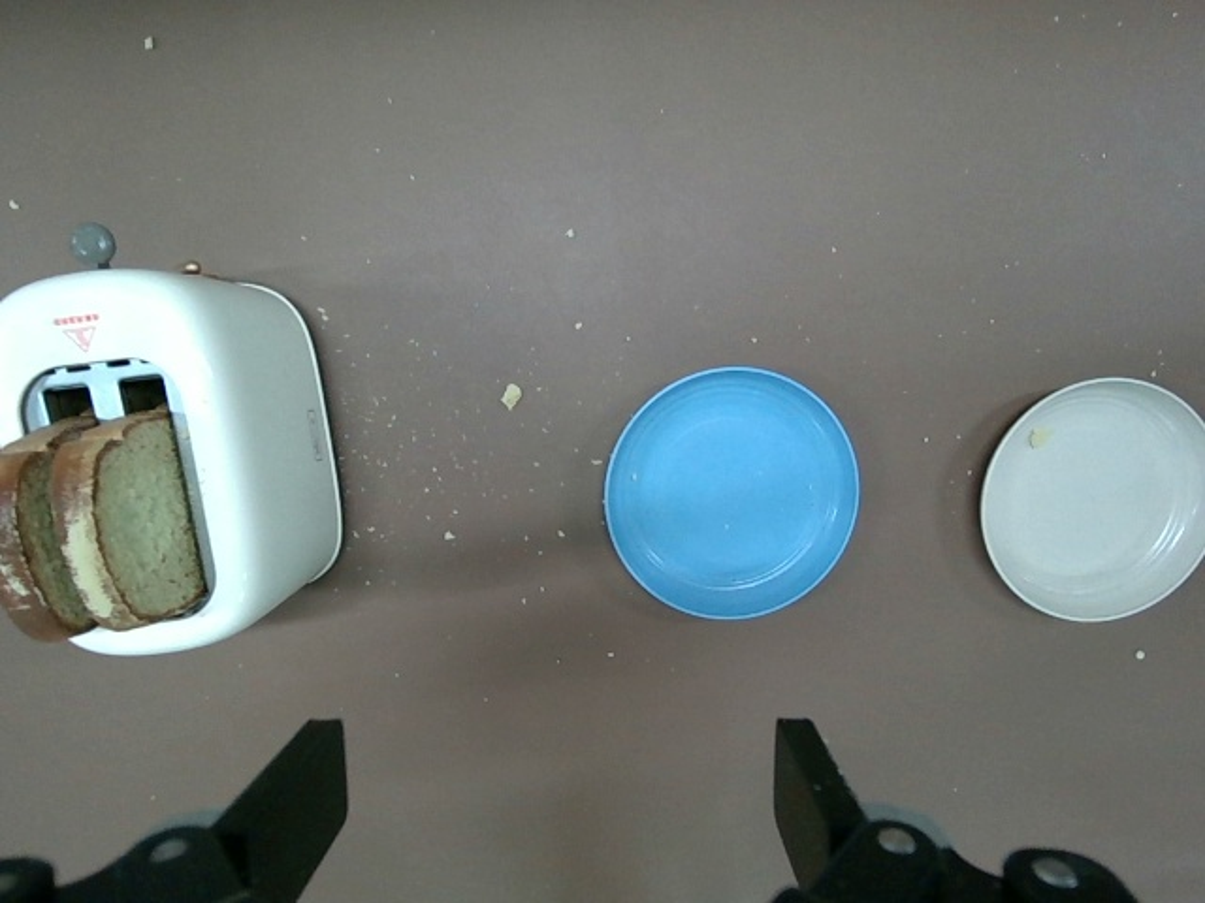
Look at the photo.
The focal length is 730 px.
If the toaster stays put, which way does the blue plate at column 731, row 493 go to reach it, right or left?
left
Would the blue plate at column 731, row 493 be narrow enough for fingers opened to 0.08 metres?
no
